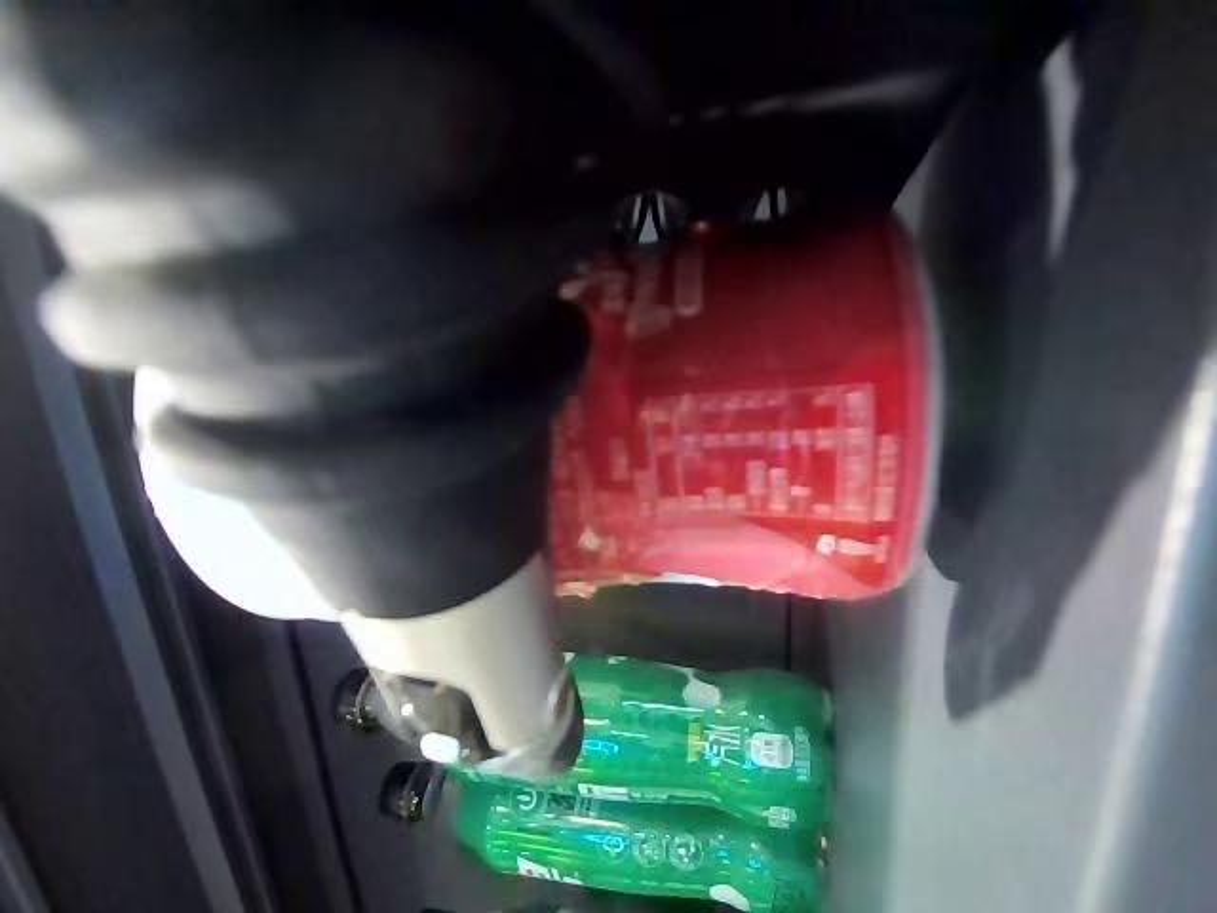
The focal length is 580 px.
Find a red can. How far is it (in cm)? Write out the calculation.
Location: (750, 428)
Edges: (742, 584), (750, 242)
Apparent size = √((750 - 742)² + (584 - 242)²) = 342 px
Physical size ≈ 5.2 cm
Depth = focal length · physical size / apparent size = 580 · 5.2 / 342 = 8.8 cm
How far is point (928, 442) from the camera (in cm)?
7.7
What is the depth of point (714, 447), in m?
0.08
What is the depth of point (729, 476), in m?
0.08
